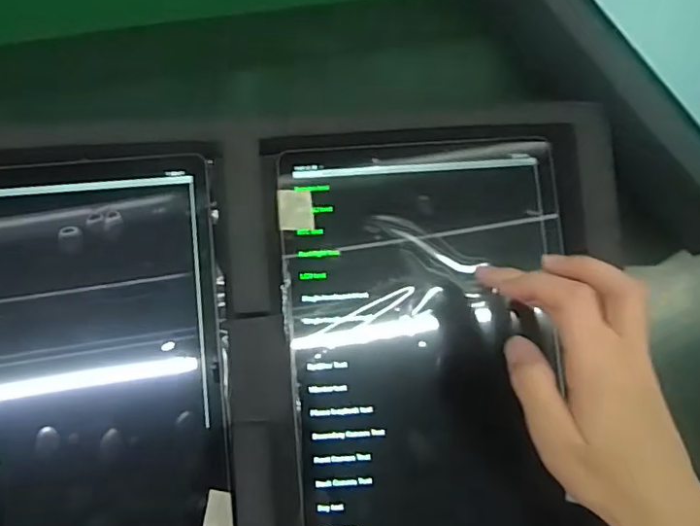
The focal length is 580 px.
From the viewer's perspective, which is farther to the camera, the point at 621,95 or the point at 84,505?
the point at 621,95

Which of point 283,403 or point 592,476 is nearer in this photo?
point 592,476

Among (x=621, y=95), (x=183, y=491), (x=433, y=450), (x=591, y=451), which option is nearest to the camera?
(x=591, y=451)

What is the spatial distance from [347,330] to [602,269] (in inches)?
5.24

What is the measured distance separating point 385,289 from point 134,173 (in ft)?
0.547

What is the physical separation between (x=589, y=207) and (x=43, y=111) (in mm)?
334

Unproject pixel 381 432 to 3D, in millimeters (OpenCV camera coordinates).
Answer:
(16, 99, 338)

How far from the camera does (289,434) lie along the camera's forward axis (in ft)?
1.074

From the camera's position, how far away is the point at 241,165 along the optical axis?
0.338 m

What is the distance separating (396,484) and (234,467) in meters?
0.094

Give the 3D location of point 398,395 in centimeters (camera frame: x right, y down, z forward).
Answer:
(2.6, 7.7, 34.2)

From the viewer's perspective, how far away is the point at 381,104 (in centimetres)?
37.5

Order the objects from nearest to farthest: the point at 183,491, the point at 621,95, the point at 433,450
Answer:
the point at 183,491
the point at 433,450
the point at 621,95

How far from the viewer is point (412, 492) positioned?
0.336 metres

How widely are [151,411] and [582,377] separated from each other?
22.0cm

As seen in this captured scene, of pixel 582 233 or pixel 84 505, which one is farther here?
pixel 582 233

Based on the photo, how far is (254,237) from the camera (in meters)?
0.328

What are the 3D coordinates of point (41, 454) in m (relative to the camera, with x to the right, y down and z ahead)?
(-0.175, 0.108, 0.299)

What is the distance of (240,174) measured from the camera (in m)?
0.336

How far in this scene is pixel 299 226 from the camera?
35.3 cm

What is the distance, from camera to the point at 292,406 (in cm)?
33.0

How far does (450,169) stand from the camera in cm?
37.2

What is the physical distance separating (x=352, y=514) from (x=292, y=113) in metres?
0.240
